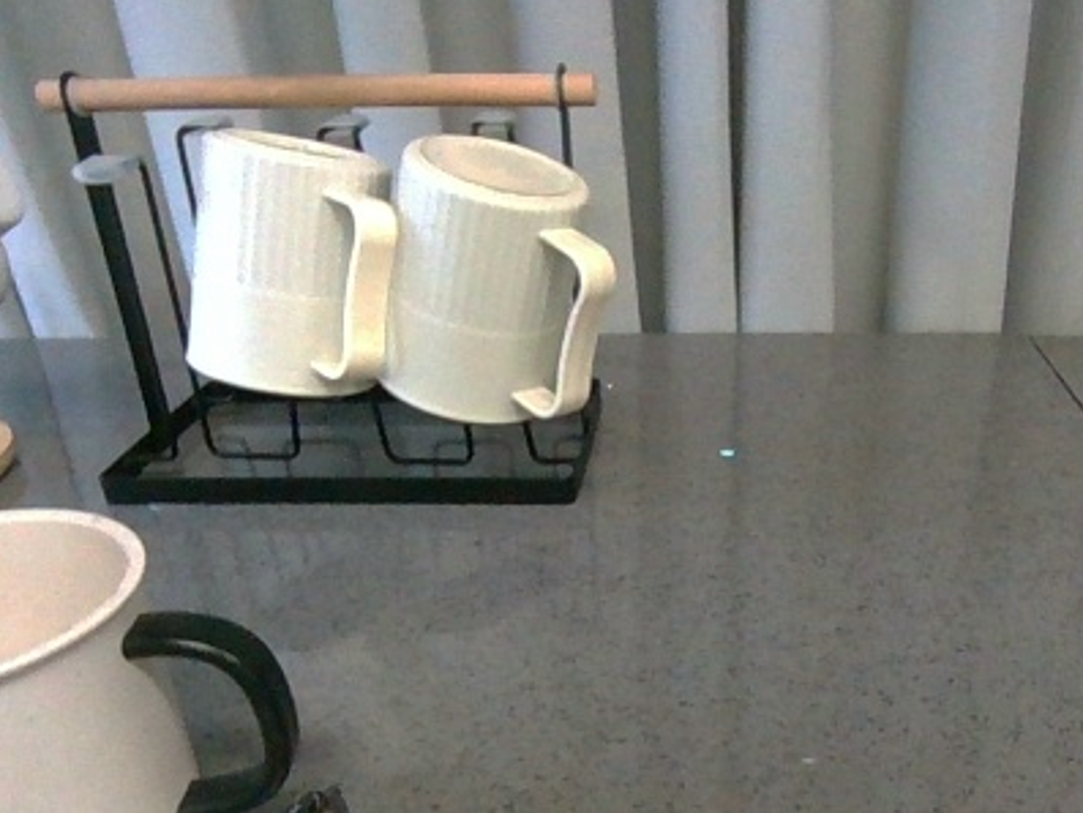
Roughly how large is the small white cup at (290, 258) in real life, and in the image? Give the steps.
True span ≈ 10.2 cm
Edges: (280, 393), (300, 140)
Apparent span = √((300 − 280)² + (393 − 140)²) = 254 px
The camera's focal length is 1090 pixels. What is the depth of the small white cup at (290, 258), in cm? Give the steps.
Depth = focal length × true span / apparent span = 1090 × 10.2 / 254 = 43.8 cm
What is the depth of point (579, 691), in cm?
37.8
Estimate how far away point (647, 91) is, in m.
0.665
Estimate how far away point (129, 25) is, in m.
0.634
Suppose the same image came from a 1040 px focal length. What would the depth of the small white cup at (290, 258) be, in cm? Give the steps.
Depth = focal length × true span / apparent span = 1040 × 10.2 / 254 = 41.8 cm
